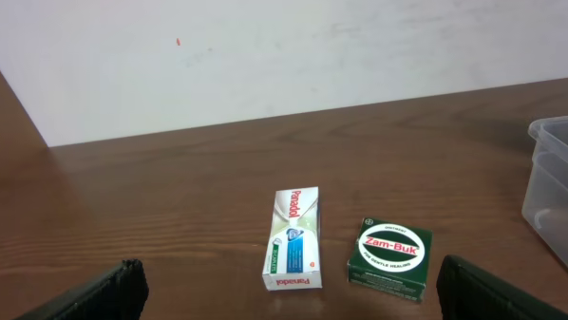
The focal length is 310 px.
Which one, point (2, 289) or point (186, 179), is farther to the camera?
point (186, 179)

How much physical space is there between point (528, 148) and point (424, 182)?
16.0cm

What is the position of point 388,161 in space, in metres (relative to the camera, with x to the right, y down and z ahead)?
(0.145, 0.003, 0.427)

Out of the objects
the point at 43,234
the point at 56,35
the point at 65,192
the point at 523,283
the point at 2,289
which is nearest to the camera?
the point at 523,283

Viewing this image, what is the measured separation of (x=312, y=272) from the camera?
26.2cm

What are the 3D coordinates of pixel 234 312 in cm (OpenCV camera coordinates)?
(-4.3, 13.3, 26.6)

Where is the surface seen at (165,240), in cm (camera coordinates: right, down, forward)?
(-13.8, 9.4, 35.7)

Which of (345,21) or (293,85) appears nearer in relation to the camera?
(345,21)

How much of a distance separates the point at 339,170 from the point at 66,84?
1.794 feet

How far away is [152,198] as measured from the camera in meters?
0.434

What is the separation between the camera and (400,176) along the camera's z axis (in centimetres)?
39.7

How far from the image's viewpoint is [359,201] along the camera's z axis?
365 millimetres

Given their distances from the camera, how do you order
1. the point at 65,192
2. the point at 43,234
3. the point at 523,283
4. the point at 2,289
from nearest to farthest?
1. the point at 523,283
2. the point at 2,289
3. the point at 43,234
4. the point at 65,192

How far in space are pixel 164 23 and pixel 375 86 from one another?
1.299 feet

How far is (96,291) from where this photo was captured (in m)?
0.072

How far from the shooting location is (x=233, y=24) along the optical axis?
53.4 centimetres

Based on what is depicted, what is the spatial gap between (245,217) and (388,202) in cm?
17.0

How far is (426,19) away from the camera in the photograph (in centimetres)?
52.5

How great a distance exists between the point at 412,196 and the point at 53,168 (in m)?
0.611

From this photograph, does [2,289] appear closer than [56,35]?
Yes

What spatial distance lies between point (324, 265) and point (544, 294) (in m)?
0.176

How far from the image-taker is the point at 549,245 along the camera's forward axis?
26.6cm

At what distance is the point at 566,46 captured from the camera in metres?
0.542
